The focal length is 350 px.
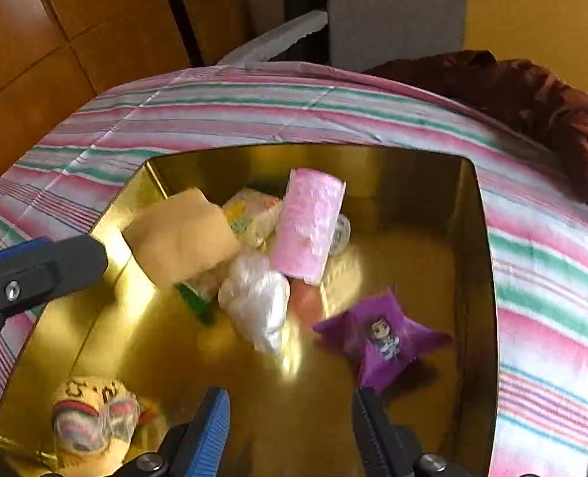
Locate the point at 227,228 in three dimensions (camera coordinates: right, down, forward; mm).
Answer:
(-42, -7, 218)

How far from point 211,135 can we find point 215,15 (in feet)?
3.32

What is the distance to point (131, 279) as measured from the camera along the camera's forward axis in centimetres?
27.4

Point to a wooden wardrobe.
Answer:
[12,18]

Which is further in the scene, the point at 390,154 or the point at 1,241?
the point at 1,241

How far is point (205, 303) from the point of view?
243mm

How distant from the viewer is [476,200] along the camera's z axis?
19.7cm

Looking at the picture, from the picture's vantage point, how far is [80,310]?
0.23 metres

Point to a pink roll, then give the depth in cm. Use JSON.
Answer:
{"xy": [307, 222], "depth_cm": 20.4}

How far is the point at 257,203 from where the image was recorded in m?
0.27

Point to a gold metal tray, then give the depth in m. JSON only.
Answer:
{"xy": [274, 451], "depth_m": 0.168}

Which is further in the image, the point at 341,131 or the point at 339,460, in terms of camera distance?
the point at 341,131

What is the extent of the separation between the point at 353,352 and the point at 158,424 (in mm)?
132

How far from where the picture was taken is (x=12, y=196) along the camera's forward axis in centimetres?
48.2

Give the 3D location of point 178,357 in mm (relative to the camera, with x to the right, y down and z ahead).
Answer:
(-79, 79, 219)

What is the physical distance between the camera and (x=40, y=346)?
0.19 meters

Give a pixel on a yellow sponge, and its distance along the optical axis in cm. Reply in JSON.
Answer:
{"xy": [180, 237], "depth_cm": 20.9}

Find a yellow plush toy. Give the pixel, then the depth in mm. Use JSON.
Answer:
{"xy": [92, 416], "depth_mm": 144}

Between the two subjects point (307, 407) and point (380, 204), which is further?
point (380, 204)

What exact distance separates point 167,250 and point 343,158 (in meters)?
0.14

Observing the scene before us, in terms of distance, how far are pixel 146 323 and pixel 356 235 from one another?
17.1cm

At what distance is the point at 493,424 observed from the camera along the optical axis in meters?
0.11
